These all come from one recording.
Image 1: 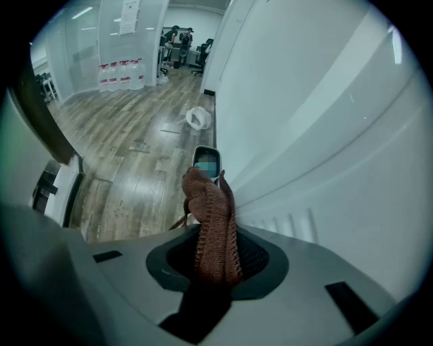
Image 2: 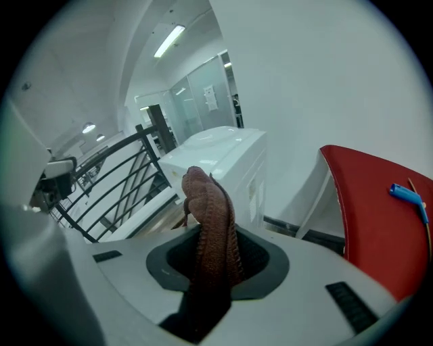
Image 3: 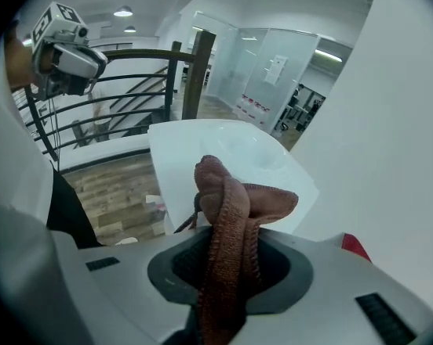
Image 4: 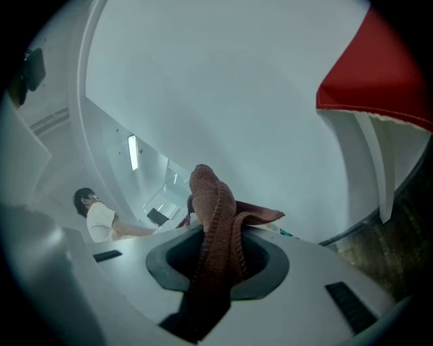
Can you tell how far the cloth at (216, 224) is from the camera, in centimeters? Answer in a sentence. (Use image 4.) I'd estimate 7.7 cm.
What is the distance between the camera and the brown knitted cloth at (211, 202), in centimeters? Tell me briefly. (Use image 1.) About 9.2 cm from the camera.
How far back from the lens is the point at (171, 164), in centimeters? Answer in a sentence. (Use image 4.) The point at (171, 164) sits about 331.4 cm away.
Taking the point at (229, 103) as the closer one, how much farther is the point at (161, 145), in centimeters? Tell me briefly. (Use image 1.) About 13.5 cm further away.
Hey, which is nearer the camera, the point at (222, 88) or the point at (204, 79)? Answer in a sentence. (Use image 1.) The point at (222, 88) sits closer.
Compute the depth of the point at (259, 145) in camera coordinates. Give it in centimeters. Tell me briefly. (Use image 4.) About 24.1 cm.
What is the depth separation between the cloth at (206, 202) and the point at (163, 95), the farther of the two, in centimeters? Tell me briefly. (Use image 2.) About 302.8 cm further away.
